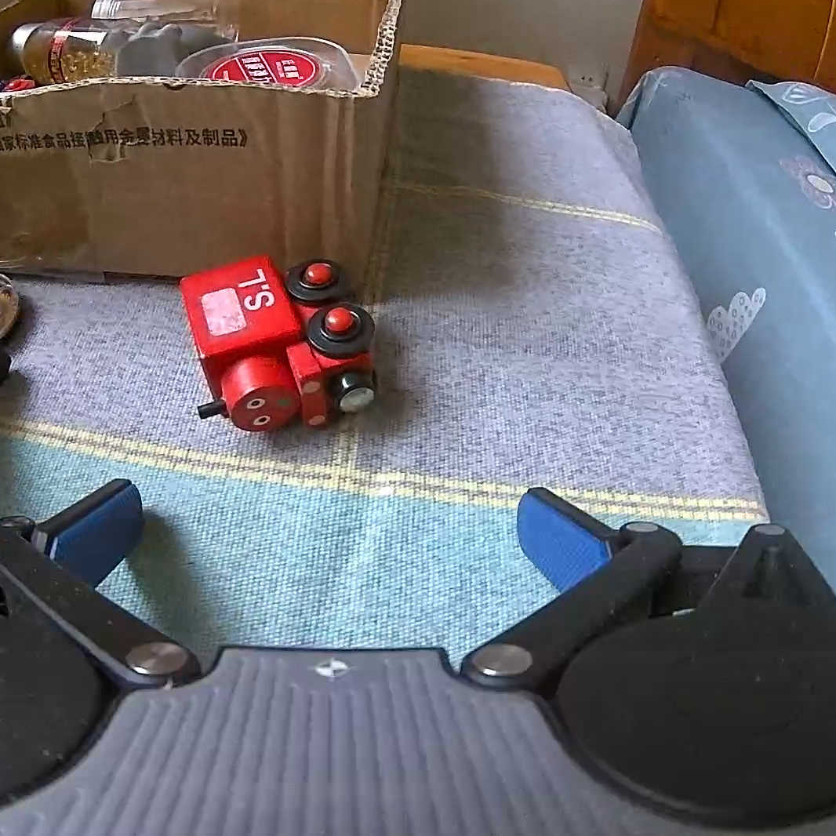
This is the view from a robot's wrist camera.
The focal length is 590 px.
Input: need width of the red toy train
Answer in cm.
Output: 4.8 centimetres.
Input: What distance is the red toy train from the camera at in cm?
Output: 15.8 centimetres.
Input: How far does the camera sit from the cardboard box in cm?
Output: 17.1 centimetres.
